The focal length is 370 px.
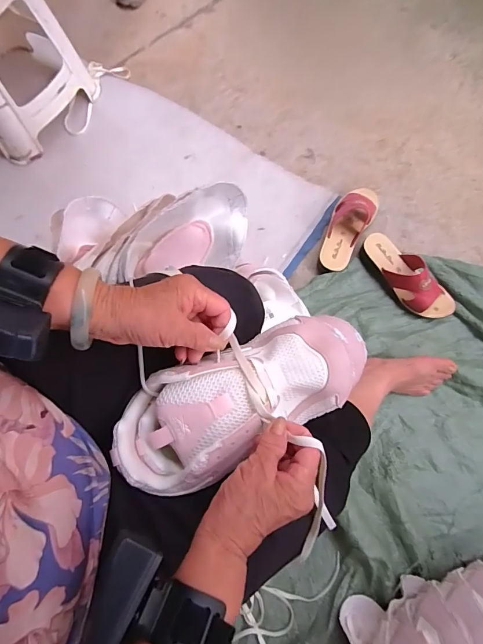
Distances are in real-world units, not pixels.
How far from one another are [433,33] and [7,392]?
1.335m

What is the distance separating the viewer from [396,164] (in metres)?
0.893

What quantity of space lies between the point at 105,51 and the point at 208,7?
308mm

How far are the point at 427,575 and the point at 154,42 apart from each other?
1342 millimetres

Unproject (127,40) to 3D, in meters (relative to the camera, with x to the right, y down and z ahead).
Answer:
(-0.308, -0.759, 0.998)

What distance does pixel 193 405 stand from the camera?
0.339 m

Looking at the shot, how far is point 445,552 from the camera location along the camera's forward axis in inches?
25.73

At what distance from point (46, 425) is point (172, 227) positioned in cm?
33.2

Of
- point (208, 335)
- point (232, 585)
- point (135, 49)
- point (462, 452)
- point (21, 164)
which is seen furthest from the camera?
point (135, 49)

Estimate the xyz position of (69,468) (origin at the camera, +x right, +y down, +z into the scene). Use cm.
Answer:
(-14.5, 12.4, 31.2)

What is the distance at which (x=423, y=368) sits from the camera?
68.7 centimetres

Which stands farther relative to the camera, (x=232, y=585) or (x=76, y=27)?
(x=76, y=27)

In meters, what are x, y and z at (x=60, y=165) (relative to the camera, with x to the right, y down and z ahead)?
(-0.424, -0.366, 0.869)

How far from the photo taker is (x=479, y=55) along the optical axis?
996 millimetres

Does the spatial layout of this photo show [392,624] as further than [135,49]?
No

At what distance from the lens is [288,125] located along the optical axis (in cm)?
91.0

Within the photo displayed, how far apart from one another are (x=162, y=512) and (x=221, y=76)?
1.008 metres

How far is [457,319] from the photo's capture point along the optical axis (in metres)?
0.784

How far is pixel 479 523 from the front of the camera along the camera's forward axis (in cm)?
66.8

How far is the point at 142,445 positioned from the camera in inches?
14.09

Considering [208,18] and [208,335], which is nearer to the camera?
[208,335]

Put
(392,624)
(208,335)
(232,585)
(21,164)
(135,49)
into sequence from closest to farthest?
(232,585), (208,335), (392,624), (21,164), (135,49)

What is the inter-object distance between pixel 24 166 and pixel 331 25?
902mm
